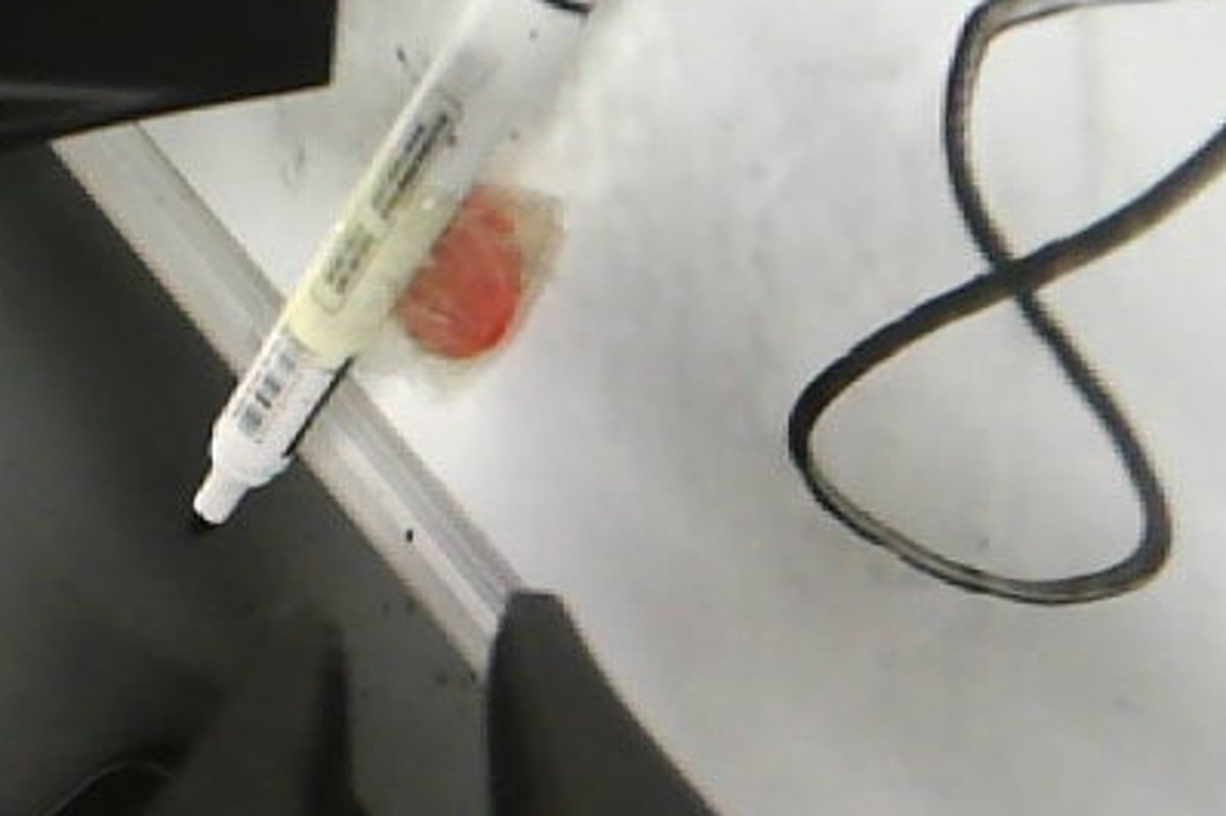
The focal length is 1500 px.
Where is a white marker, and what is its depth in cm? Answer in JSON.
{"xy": [509, 47], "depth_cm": 21.5}
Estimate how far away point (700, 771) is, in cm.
25.0
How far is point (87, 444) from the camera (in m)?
1.324
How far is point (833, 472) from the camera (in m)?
0.221
